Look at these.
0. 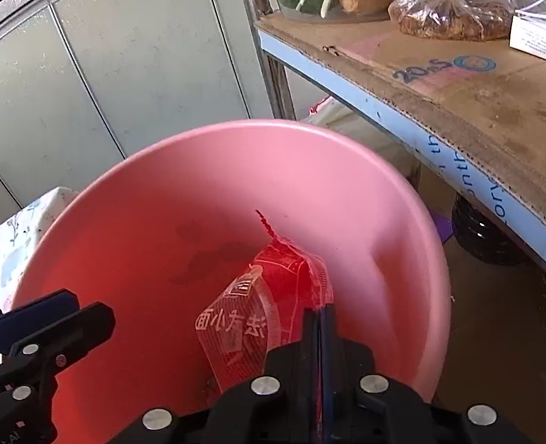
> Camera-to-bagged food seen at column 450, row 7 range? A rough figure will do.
23cm
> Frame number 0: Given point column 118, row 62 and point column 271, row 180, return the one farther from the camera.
point column 118, row 62
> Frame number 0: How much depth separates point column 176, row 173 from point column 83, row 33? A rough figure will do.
47cm
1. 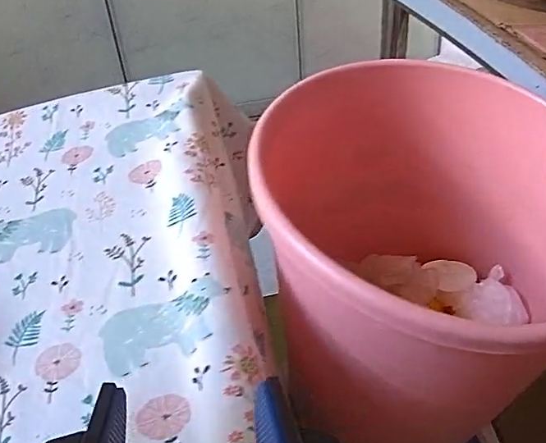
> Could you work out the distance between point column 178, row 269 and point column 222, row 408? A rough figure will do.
8cm
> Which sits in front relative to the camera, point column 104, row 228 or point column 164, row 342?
point column 164, row 342
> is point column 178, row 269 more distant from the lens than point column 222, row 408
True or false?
true
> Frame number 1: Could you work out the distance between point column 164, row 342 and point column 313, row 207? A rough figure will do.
17cm
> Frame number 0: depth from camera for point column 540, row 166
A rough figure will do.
12cm
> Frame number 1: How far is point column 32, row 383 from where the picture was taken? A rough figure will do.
20cm
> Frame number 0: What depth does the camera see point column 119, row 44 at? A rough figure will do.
75cm
